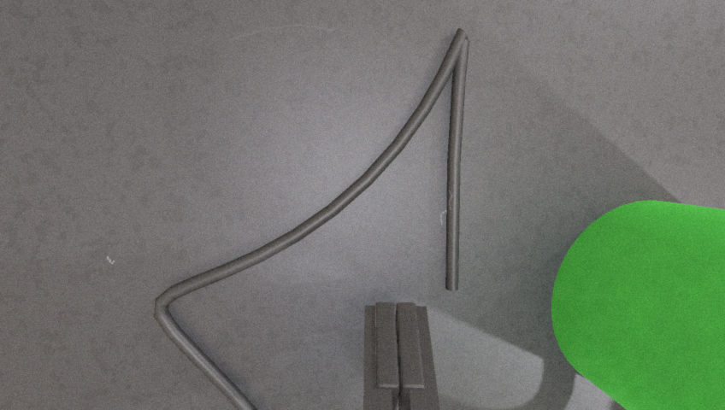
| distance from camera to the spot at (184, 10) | 12.5 cm |
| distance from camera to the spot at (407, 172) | 14.2 cm |
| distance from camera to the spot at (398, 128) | 14.0 cm |
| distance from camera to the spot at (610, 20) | 14.7 cm |
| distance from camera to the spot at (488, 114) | 14.4 cm |
